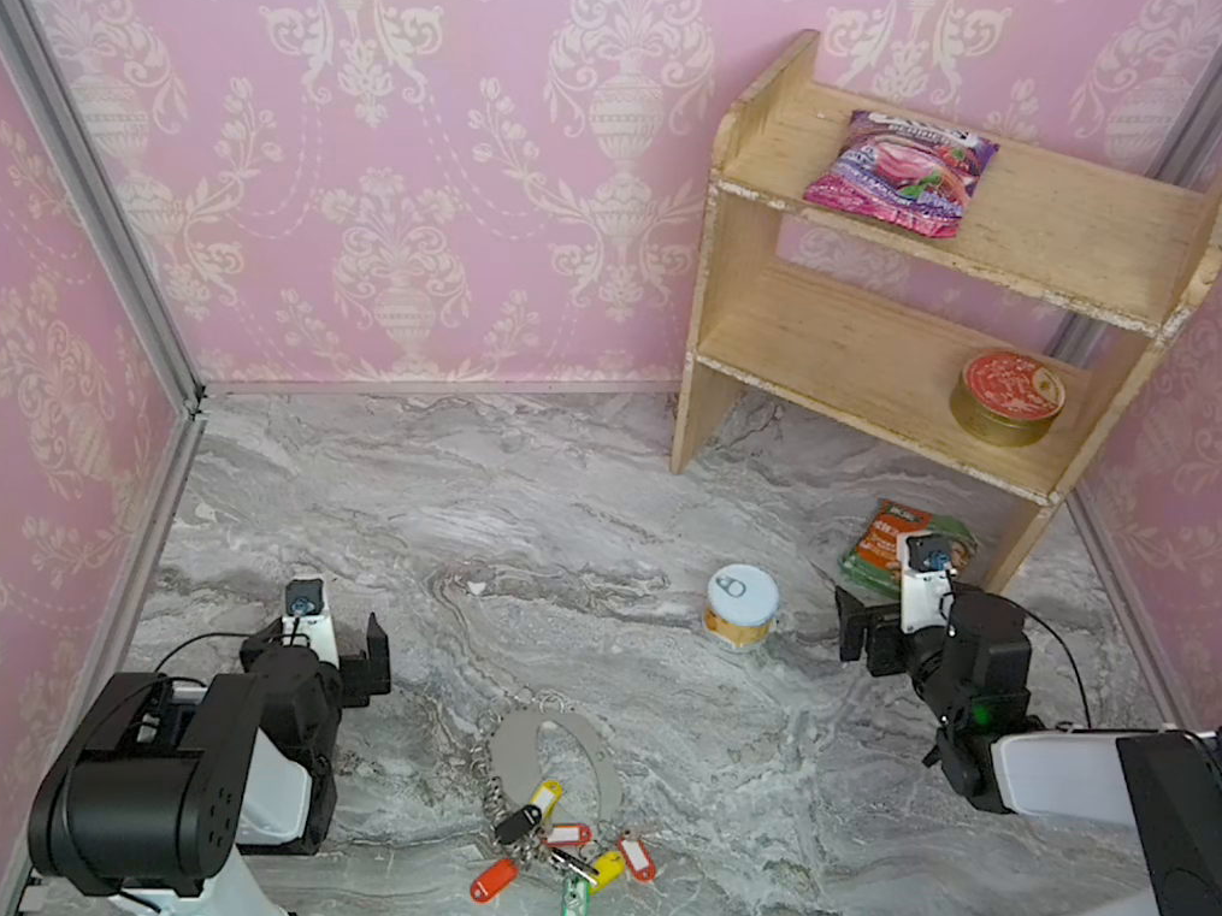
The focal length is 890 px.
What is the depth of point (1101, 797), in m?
0.567
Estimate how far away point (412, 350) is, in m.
1.226
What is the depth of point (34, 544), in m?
0.937
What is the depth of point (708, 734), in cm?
91.5
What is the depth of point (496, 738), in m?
0.913
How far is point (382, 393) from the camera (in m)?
1.243
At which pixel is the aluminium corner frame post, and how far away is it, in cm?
(11, 7), 85.7 cm
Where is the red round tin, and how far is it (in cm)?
(1001, 399), 87.6 cm
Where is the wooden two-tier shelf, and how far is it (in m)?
(1008, 409), 0.866 m
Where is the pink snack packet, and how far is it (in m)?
(918, 177), 0.758 m
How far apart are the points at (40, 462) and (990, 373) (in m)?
0.988
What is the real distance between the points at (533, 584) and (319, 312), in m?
0.467
